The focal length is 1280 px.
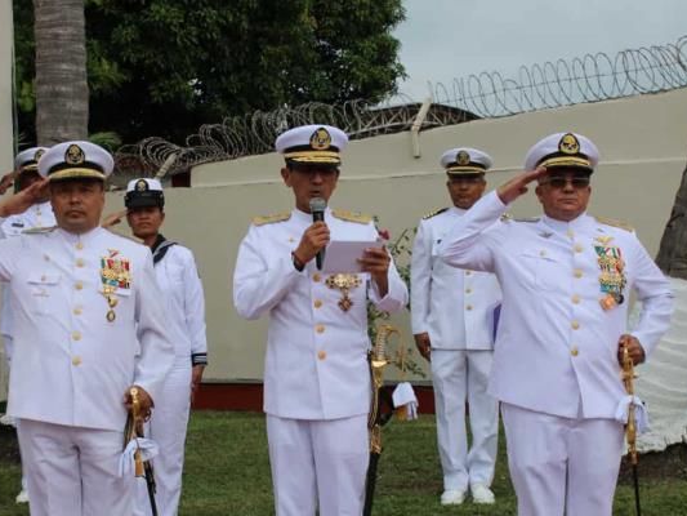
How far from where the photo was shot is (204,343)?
7290 mm

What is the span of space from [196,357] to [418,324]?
1.61 metres

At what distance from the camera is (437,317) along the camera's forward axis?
8.16 m

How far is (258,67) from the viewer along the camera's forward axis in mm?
22614

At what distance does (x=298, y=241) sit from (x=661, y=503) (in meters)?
3.11

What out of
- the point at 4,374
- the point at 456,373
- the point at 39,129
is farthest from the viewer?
the point at 4,374

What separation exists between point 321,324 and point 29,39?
55.7 feet

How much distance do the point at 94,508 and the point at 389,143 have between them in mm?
8645

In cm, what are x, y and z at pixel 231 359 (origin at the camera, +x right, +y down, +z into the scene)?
(-121, 109, 1381)

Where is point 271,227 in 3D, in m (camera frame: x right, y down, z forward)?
(-0.31, -0.13, 5.47)

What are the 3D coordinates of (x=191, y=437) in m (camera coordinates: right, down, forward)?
(-1.36, 1.60, 11.37)

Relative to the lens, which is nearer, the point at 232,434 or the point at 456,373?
the point at 456,373

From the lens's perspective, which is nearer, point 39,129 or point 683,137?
point 39,129

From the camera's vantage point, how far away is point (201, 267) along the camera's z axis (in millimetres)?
14073

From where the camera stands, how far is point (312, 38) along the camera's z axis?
77.3 feet

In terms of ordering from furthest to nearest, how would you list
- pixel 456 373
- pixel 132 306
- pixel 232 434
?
pixel 232 434
pixel 456 373
pixel 132 306

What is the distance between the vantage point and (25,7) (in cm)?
2189

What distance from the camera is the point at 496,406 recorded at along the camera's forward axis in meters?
8.00

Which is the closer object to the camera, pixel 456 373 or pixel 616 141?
pixel 456 373

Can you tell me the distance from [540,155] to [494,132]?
7.30m

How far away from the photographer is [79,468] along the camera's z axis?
4.95 metres

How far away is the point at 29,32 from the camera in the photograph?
70.0 ft

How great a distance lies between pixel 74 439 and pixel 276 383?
89 centimetres
